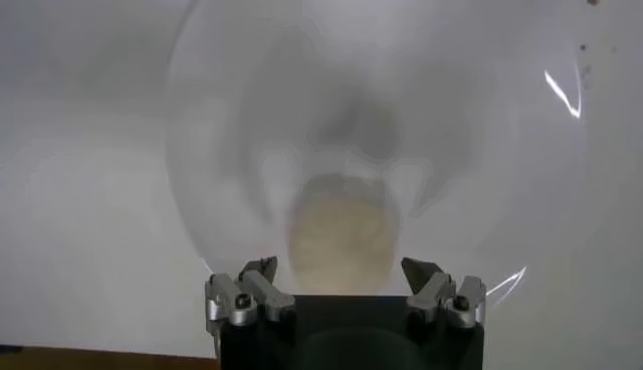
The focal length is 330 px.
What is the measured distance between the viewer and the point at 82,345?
0.26 metres

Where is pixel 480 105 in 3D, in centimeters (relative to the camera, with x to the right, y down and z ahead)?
(12.7, -6.6, 26.8)

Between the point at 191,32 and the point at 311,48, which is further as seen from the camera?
the point at 311,48

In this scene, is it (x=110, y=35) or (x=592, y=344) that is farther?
(x=592, y=344)

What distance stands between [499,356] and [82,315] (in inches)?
14.28

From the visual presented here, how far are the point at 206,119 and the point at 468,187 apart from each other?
0.22 m

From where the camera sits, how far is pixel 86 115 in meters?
0.24

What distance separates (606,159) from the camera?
0.30 metres

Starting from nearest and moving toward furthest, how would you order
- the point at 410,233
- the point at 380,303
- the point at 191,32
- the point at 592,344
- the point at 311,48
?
the point at 380,303, the point at 191,32, the point at 311,48, the point at 410,233, the point at 592,344

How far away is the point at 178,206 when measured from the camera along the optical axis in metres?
0.24

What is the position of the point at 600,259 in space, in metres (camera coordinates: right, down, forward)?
(0.263, 0.070, 0.312)

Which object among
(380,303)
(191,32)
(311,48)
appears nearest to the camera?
(380,303)

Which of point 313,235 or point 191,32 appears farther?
point 313,235

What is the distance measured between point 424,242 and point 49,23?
32.2 cm

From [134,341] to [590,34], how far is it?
1.502ft

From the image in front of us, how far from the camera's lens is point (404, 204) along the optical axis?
274 millimetres

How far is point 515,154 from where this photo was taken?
0.28 m

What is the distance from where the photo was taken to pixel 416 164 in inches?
10.64

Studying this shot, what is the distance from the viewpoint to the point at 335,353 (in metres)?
0.12

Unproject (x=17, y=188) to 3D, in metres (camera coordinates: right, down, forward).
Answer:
(-0.221, 0.002, 0.235)

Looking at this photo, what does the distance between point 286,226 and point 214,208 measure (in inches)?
2.24

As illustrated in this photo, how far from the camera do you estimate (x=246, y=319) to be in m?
0.14

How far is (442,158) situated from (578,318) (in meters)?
0.21
